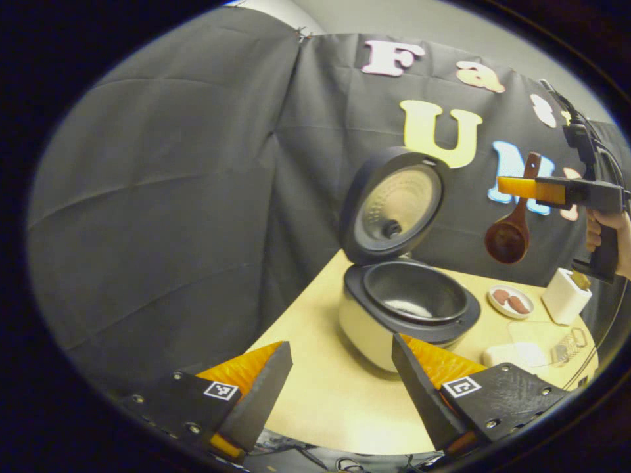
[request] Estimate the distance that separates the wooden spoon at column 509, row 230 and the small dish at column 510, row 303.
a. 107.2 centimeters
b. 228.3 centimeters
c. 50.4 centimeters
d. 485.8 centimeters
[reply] c
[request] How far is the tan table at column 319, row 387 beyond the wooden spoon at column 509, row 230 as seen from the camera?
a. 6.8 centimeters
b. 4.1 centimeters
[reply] b
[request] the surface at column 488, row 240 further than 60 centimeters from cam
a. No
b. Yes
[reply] a
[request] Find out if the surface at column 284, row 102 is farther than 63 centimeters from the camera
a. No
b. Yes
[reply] b
